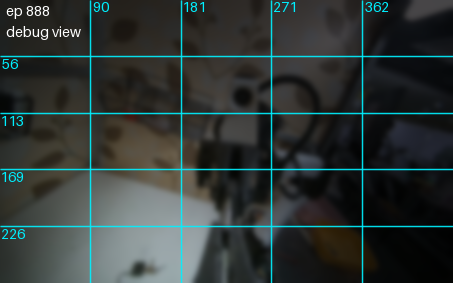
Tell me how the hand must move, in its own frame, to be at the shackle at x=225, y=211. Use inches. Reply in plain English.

0.0 inches right, 0.1 inches up and 0.5 inches forward in the hand's frame.

